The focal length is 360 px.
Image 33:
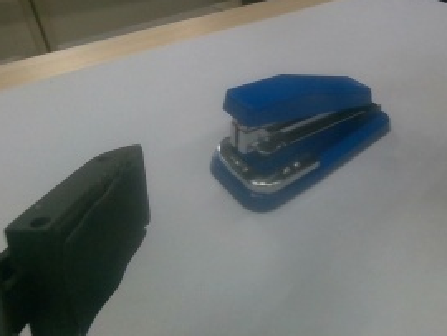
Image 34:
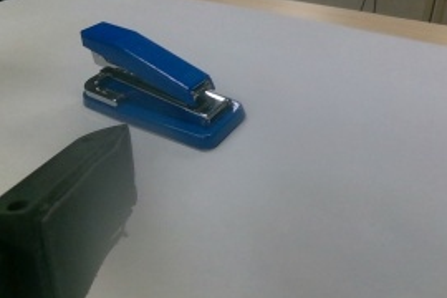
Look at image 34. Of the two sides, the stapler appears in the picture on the left.
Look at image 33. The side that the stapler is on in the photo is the right.
